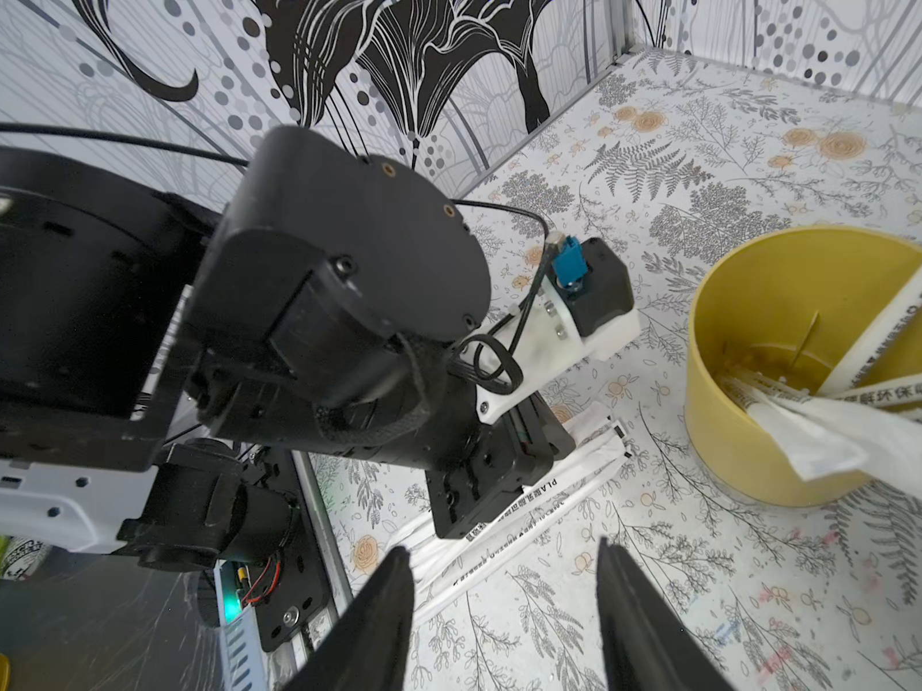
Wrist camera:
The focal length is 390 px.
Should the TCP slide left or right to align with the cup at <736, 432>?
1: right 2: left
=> 1
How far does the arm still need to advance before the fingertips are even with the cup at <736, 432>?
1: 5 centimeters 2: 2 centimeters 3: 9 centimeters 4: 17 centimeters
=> 3
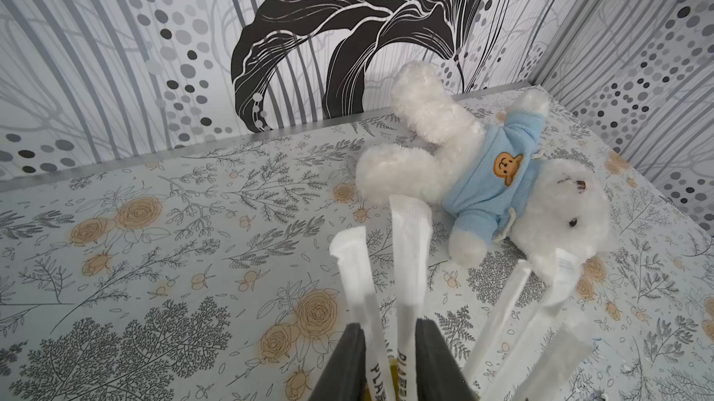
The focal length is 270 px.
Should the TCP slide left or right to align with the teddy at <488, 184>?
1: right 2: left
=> 1
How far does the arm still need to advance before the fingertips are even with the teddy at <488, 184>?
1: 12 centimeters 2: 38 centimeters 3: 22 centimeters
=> 3
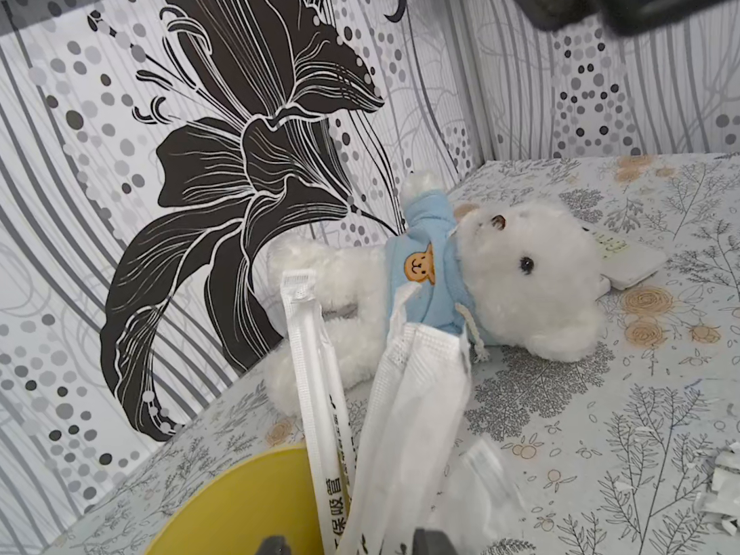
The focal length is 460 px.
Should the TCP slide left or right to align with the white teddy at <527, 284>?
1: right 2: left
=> 1
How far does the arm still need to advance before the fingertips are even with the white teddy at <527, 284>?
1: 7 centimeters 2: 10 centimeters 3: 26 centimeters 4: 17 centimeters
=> 3
